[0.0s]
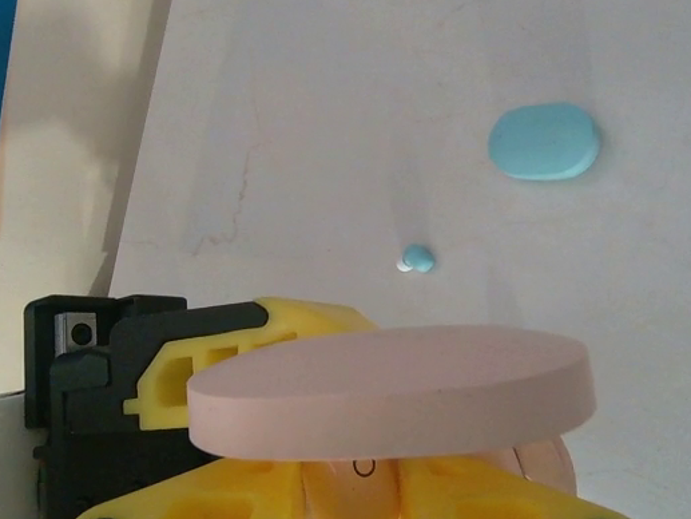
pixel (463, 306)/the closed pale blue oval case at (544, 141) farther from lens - Pixel (463, 306).
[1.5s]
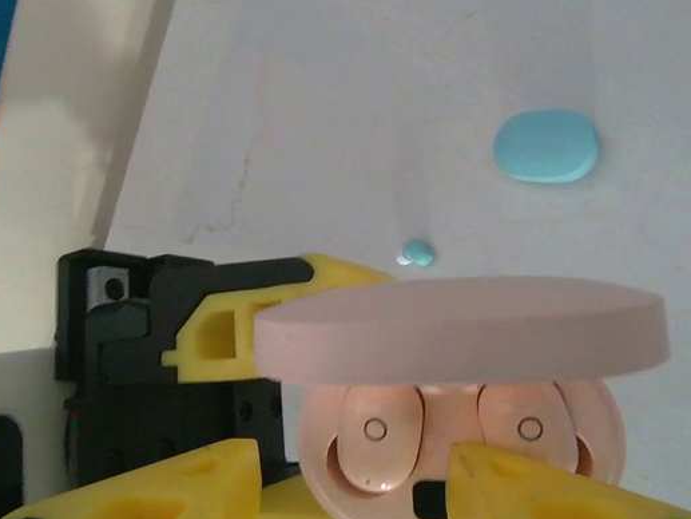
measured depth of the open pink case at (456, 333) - 6.2cm.
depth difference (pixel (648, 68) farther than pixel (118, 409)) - 17.1cm.
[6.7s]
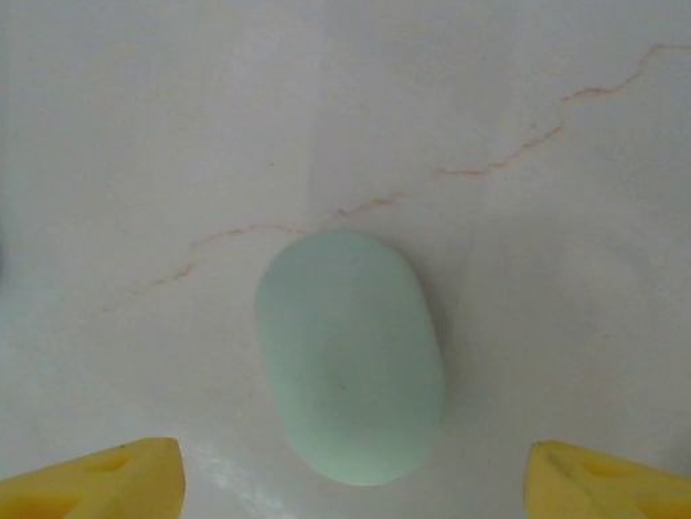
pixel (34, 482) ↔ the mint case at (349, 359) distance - 6.3cm.
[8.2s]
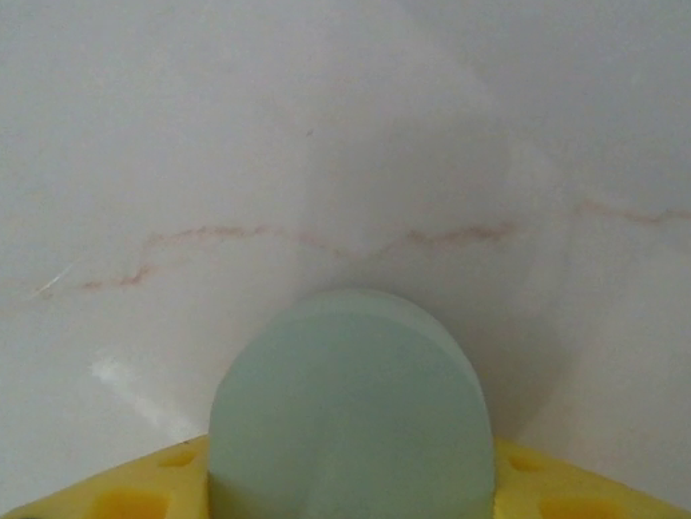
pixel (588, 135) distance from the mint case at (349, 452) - 6.1cm.
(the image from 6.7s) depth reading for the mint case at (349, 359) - 11.6cm.
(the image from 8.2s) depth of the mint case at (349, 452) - 7.3cm.
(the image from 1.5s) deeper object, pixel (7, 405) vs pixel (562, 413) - Pixel (7, 405).
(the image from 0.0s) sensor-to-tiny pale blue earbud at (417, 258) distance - 35.6cm.
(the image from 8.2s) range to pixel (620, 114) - 8.2cm.
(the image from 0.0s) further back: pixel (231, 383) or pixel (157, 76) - Pixel (157, 76).
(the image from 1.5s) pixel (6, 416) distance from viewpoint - 11.6cm.
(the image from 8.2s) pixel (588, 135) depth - 8.3cm.
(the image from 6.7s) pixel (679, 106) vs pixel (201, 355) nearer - Pixel (679, 106).
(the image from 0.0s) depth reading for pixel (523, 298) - 31.9cm.
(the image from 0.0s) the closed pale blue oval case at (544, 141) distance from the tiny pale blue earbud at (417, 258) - 11.1cm.
